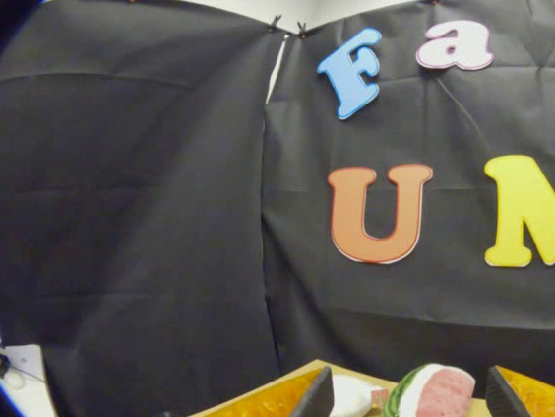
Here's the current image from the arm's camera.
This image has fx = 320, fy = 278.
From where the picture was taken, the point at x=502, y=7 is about 24.4 in away.
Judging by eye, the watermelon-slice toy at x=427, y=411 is 14.9 in from the camera.
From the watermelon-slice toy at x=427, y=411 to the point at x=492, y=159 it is 25.9 in.
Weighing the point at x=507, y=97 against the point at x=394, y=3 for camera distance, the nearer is the point at x=507, y=97.
